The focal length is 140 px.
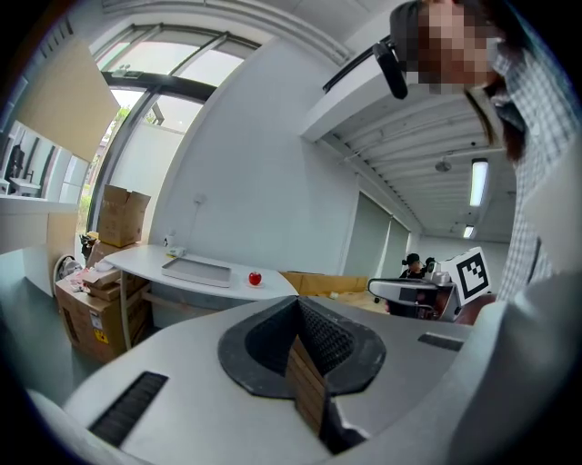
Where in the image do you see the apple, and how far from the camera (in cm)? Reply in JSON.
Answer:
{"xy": [254, 278], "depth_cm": 79.9}

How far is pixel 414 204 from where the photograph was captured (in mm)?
2836

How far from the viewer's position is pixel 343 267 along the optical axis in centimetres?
201.5

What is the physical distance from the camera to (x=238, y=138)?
3.970ft

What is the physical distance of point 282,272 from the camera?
1.481 metres

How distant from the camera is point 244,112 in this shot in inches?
46.94

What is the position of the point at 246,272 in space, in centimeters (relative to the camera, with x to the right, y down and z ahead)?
(-37.1, 32.6, 104.0)

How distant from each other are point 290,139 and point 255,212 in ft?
3.282

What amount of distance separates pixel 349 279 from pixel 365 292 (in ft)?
1.658

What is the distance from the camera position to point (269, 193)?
1427 millimetres

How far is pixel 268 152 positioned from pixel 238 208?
0.709 metres

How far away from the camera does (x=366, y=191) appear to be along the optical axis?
2.422 metres

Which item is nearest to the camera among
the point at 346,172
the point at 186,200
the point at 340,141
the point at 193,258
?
the point at 193,258

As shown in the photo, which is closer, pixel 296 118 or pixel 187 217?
pixel 187 217

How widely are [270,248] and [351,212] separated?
4.618 ft

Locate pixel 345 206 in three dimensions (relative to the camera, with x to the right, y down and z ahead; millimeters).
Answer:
(791, -379, 2008)

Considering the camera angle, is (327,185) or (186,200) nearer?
(186,200)

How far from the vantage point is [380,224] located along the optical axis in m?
2.930
